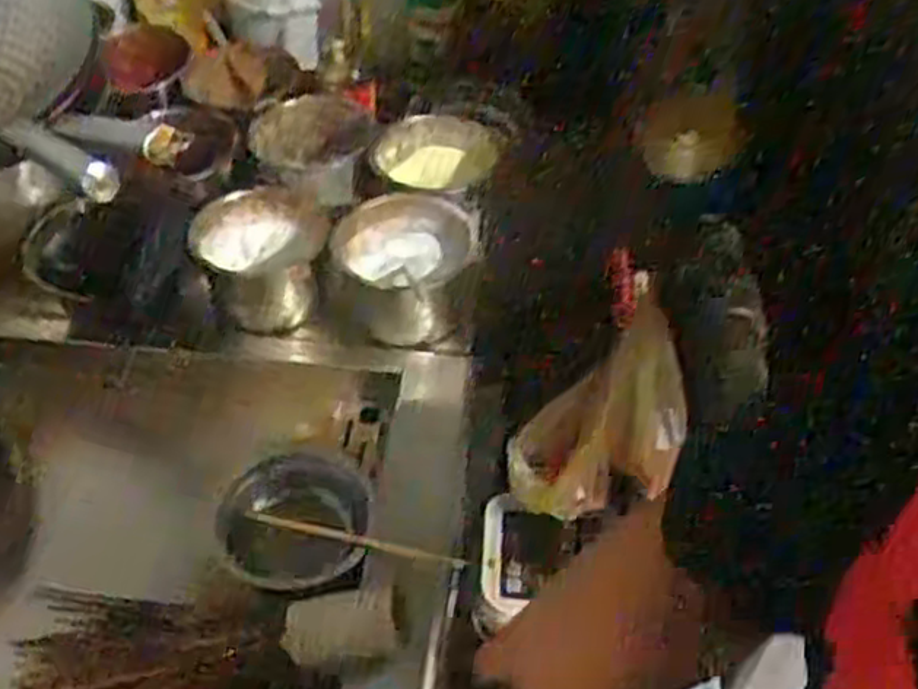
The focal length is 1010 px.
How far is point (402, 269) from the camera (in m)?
0.921
